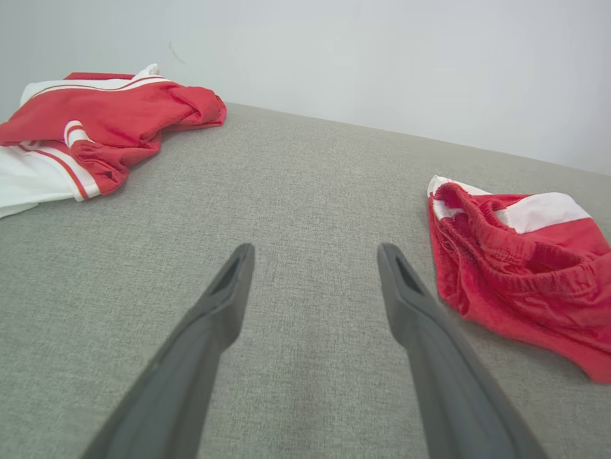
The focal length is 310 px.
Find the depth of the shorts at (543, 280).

~17.3 centimetres

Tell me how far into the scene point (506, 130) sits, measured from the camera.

~60.9 centimetres

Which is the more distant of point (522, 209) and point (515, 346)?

point (522, 209)

